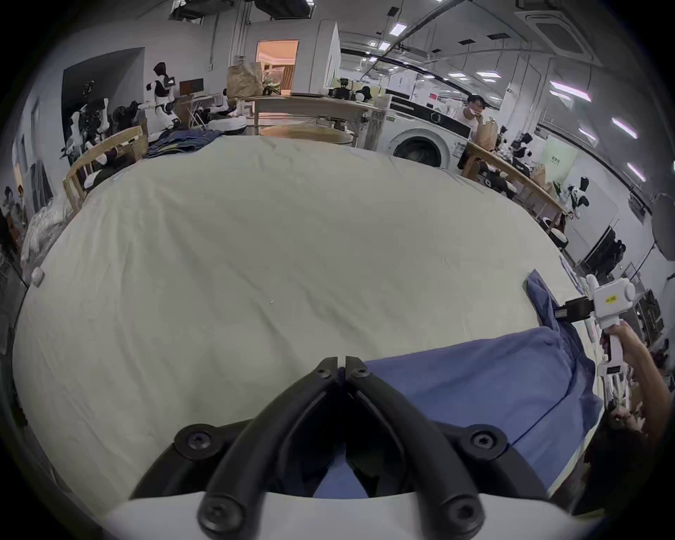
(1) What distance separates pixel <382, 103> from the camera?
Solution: Its depth is about 93.6 centimeters.
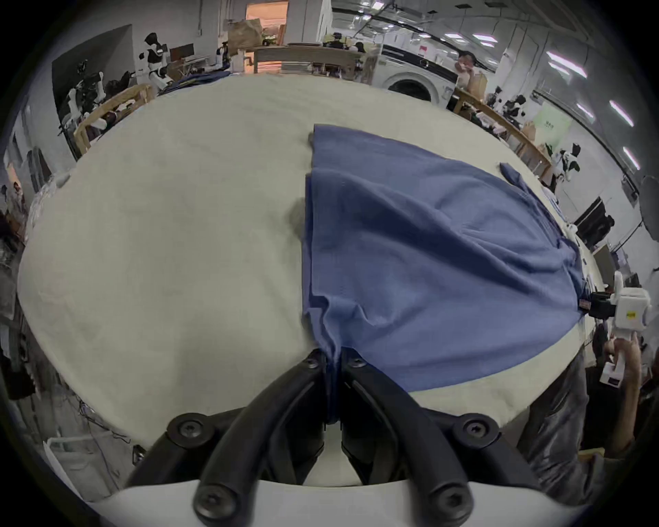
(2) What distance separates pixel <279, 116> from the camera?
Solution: Its depth is about 24.1 centimeters.
